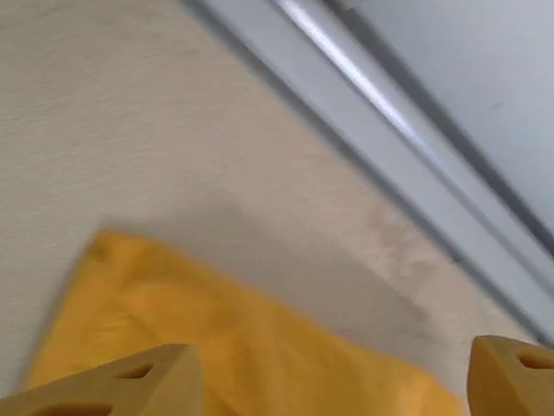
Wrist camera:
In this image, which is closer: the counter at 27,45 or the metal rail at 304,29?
counter
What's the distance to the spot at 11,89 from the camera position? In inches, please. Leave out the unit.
6.1
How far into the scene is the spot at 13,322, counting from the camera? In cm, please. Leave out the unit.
15.7
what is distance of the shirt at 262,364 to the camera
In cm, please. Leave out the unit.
17.9
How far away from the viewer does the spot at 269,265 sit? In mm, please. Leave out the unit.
197
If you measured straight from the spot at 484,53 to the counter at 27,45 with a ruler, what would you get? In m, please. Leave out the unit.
0.215
